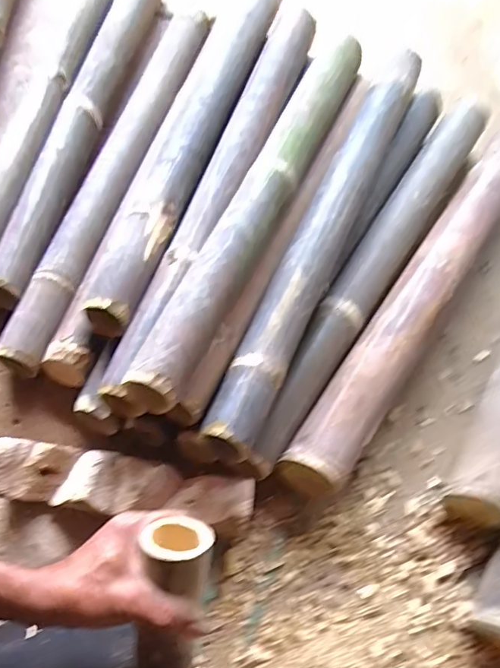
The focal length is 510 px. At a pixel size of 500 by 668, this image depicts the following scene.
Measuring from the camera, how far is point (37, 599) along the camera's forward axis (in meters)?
0.31

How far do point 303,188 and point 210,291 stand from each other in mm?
269

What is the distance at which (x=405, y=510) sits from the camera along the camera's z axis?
64.2 cm

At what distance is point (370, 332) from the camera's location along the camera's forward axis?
0.70 m

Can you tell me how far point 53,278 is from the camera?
66.9cm

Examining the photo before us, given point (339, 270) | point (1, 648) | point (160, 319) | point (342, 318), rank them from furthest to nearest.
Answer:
point (339, 270) > point (342, 318) > point (160, 319) > point (1, 648)

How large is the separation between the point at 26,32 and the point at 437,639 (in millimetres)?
1099

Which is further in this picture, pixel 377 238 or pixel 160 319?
pixel 377 238

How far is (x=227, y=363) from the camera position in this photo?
61.5 centimetres

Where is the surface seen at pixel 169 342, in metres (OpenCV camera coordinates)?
(-0.082, 0.014, 0.525)

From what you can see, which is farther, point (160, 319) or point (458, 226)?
point (458, 226)

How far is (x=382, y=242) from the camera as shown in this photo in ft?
2.52

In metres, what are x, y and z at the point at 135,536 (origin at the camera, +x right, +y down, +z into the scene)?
(-0.086, 0.155, 0.358)

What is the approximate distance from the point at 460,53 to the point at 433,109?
0.24 m

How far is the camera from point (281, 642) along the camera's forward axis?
1.722 feet

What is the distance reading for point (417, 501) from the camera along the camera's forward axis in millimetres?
652

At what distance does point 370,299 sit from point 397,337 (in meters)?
0.08

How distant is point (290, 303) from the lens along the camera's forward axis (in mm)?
623

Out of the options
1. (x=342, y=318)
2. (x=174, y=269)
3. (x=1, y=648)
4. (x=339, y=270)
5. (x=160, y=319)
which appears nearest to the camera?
(x=1, y=648)

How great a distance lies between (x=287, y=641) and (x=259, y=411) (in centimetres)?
26.9

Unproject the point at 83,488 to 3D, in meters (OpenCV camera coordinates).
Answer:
(-0.186, 0.172, 0.530)

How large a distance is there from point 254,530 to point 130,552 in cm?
27.1

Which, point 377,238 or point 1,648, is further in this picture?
point 377,238
